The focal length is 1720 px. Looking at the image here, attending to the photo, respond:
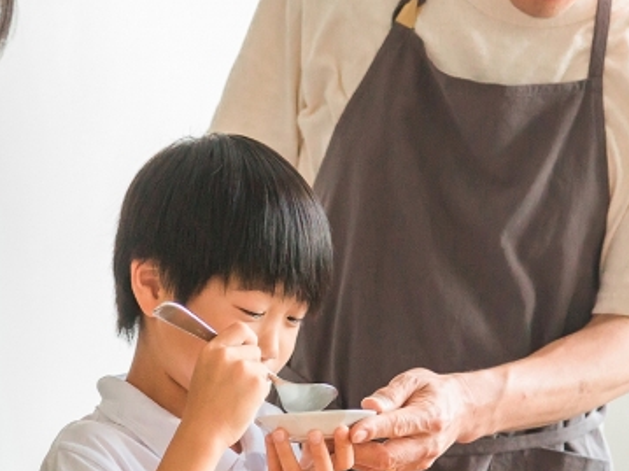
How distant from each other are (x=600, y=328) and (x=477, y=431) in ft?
0.67

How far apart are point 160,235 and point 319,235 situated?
0.49 feet

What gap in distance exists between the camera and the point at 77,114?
8.20ft

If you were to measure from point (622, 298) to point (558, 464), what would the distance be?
0.18 meters

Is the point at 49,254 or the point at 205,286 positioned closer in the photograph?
the point at 205,286

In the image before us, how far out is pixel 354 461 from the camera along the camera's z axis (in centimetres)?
152

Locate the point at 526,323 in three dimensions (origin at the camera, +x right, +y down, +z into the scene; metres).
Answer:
(0.22, 0.09, 1.74)

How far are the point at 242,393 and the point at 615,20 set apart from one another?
625mm

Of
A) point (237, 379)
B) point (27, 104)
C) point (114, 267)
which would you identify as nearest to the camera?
point (237, 379)

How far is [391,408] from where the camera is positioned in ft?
4.85

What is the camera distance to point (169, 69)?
259 cm

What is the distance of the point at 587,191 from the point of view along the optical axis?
68.8 inches

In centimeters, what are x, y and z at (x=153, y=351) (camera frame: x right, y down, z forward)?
(-15, 11, 161)

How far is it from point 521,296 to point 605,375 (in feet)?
0.38

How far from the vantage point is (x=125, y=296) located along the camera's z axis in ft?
5.43

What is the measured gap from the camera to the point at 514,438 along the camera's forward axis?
174 centimetres

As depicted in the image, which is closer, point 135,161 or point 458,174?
point 458,174

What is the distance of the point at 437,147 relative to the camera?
1782 mm

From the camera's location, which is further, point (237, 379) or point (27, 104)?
point (27, 104)

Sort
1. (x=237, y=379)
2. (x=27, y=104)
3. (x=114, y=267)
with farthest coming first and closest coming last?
1. (x=27, y=104)
2. (x=114, y=267)
3. (x=237, y=379)

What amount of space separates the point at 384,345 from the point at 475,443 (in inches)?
5.4

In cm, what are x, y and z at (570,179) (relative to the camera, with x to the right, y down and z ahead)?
(26, -6, 174)

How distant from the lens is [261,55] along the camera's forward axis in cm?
188
